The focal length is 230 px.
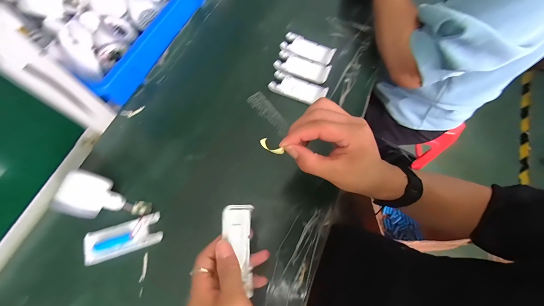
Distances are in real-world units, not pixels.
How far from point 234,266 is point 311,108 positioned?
192 millimetres

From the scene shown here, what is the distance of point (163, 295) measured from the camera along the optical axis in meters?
0.33

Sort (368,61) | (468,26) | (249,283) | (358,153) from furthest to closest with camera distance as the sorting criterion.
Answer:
(368,61), (468,26), (249,283), (358,153)

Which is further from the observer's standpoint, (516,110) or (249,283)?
(516,110)

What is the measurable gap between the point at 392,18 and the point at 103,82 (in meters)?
0.49

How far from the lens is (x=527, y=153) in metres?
1.32

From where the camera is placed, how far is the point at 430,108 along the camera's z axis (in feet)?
1.85

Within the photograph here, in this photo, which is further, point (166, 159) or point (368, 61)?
point (368, 61)

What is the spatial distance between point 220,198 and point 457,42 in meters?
0.44

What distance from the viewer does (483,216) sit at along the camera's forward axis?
1.100ft

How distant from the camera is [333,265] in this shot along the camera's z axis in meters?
0.43

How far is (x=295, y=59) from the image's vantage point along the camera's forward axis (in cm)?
46.9

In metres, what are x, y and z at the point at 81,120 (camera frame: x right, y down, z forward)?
(-0.294, -0.051, 0.362)

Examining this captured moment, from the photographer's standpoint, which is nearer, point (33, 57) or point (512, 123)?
point (33, 57)

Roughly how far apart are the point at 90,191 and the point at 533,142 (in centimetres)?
199.5

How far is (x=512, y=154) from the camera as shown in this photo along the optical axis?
1.33 m

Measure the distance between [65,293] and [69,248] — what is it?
0.06 meters

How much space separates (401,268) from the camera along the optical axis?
1.252 ft

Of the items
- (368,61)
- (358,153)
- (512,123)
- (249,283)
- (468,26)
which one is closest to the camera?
(358,153)

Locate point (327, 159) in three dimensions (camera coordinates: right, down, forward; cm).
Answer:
(6.2, 0.7, 25.8)

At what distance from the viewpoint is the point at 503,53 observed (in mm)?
339

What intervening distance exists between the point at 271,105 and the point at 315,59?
0.14 metres

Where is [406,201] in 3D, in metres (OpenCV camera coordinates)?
(0.174, 0.062, 0.302)
